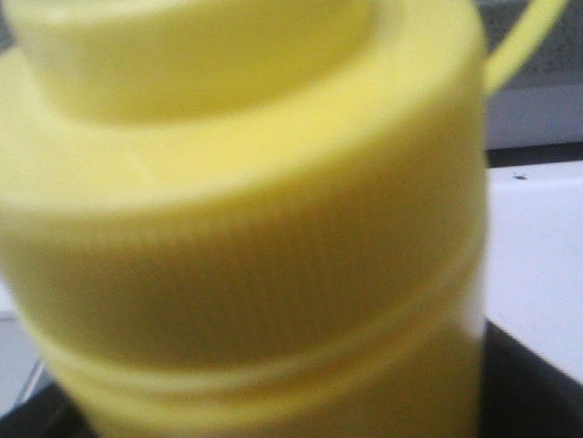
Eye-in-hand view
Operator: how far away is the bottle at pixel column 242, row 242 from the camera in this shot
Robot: 8.0 in
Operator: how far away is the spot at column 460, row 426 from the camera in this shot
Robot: 4.3 in
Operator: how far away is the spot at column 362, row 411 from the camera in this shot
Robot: 7.8 in
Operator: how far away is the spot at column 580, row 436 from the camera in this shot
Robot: 2.8 in
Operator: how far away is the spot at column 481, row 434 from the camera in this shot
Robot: 4.0 in
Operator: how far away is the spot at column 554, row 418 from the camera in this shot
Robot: 3.0 in
